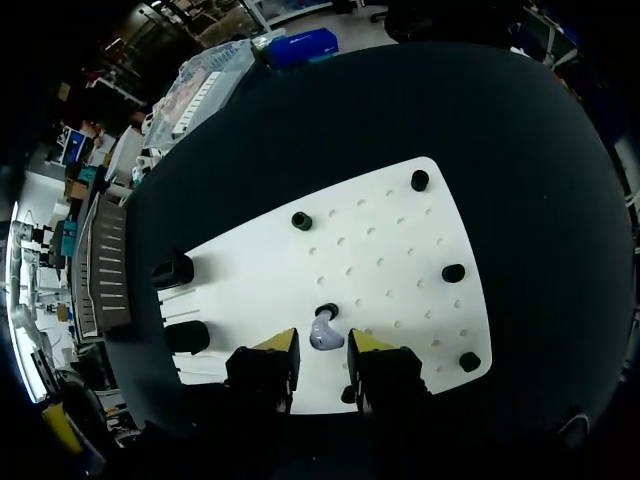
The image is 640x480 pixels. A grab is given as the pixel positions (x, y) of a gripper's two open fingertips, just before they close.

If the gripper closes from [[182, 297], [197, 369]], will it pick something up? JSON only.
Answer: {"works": true}

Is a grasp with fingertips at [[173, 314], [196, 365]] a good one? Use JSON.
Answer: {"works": true}

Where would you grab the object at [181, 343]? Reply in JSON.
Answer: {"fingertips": [[188, 308], [200, 360]]}

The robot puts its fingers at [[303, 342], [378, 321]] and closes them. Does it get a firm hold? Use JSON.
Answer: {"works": true}

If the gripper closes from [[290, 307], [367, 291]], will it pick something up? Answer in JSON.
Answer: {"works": false, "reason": "slips"}

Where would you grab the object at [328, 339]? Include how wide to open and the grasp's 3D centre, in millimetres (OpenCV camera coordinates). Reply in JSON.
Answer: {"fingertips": [[306, 285], [350, 359]], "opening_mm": 54, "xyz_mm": [2, 44, 122]}

